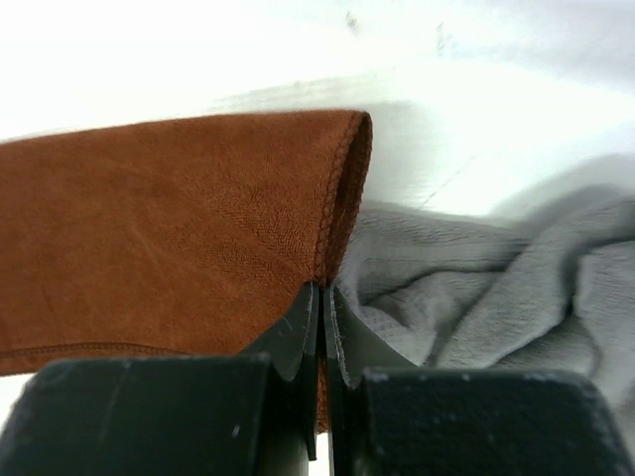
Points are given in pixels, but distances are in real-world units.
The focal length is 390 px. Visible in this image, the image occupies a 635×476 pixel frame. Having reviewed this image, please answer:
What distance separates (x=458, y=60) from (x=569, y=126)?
65 mm

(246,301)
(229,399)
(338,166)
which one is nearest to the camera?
(229,399)

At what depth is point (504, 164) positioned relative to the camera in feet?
0.662

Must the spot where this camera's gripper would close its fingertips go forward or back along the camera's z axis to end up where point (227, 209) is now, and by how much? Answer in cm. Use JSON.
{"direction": "forward", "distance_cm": 3.4}

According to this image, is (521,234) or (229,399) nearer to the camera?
(229,399)

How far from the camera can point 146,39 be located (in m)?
0.195

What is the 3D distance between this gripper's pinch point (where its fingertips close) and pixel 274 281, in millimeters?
32

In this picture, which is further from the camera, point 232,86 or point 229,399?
point 232,86

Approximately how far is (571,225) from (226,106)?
180 millimetres

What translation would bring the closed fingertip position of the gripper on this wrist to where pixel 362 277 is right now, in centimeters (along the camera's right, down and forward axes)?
(2.2, 0.0, 6.7)

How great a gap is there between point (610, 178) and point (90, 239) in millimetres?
287

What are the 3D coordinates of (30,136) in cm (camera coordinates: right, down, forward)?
(-16.8, -6.2, 22.0)

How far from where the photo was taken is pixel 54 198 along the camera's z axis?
0.223 meters

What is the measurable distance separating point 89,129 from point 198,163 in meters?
0.074

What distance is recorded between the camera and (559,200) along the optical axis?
0.206 meters

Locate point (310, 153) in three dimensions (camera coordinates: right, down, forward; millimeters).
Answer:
(-6, -37, 160)

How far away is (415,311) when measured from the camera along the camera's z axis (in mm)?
201

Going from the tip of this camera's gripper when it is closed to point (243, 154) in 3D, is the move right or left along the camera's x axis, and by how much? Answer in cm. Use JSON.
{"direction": "left", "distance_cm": 3.6}

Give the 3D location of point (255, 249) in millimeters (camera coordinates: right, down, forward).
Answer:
(-32, 2, 176)

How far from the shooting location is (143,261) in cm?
21.6

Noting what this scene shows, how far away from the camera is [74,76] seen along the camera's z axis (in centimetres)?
20.5

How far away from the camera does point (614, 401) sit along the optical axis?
0.627ft

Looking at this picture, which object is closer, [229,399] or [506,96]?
[229,399]

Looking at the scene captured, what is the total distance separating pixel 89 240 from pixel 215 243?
0.091 m

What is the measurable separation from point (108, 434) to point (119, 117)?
0.726ft

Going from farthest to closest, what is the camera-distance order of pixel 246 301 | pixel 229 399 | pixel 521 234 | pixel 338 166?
1. pixel 521 234
2. pixel 246 301
3. pixel 338 166
4. pixel 229 399

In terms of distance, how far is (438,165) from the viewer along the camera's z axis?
20.5 centimetres
